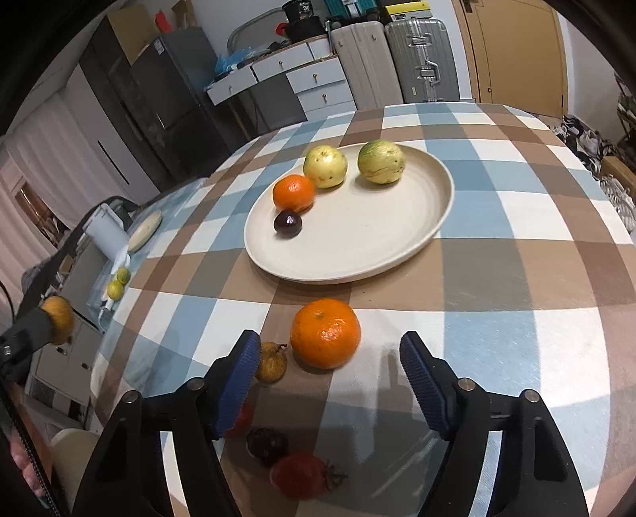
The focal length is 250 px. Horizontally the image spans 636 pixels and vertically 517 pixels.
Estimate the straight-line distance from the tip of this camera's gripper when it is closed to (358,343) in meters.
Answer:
0.023

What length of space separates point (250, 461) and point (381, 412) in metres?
0.098

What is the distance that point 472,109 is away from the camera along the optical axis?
346mm

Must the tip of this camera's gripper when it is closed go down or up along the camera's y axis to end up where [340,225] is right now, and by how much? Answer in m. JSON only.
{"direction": "up", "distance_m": 0.084}

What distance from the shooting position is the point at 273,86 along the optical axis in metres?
1.673

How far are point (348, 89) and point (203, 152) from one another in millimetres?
1563

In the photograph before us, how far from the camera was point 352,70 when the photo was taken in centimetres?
113.3

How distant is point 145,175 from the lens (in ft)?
8.154

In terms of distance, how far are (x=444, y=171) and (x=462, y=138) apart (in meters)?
0.163

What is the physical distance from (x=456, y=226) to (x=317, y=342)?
152 mm

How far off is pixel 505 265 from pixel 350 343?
0.436ft

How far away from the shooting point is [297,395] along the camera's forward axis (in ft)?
0.491

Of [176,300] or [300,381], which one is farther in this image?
[176,300]

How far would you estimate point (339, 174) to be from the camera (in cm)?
25.2

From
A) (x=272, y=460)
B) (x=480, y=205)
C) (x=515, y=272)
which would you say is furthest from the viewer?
(x=480, y=205)

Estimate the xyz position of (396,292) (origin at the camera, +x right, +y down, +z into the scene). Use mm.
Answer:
(49, 12, 173)

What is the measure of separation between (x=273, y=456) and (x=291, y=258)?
6.43 inches

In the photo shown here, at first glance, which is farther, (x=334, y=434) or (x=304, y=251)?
(x=304, y=251)

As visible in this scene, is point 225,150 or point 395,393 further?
point 225,150

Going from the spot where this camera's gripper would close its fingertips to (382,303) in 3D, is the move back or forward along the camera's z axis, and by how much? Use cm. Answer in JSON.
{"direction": "forward", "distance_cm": 4.3}

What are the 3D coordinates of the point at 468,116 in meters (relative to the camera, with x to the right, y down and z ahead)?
(0.256, -0.292, 0.324)

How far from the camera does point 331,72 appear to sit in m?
1.190

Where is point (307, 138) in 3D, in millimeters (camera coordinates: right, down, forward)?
(-44, -278, 441)

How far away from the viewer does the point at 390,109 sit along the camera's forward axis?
428mm

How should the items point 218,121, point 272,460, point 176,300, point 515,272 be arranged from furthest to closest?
point 218,121, point 176,300, point 515,272, point 272,460

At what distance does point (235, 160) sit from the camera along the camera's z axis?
0.526m

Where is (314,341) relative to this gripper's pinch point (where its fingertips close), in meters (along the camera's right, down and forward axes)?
(-0.010, 0.001, 0.006)
